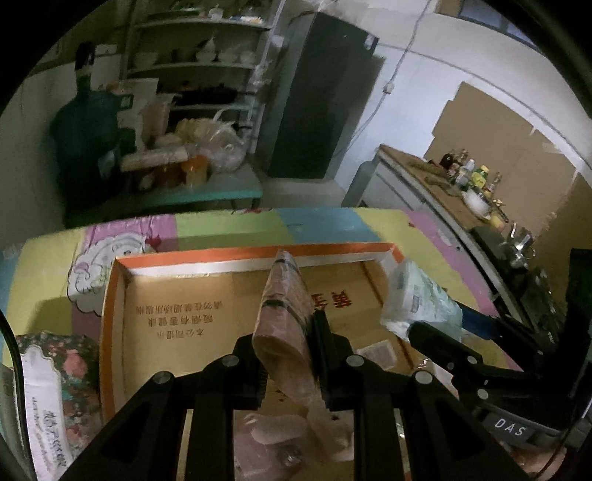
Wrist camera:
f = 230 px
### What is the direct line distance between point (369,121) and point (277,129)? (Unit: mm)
It's about 785mm.

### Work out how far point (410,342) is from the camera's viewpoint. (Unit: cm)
It's about 13cm away.

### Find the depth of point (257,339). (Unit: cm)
Depth: 7cm.

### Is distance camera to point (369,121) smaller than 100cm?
no

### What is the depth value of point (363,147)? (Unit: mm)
Estimated at 1739mm.

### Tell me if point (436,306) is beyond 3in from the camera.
yes

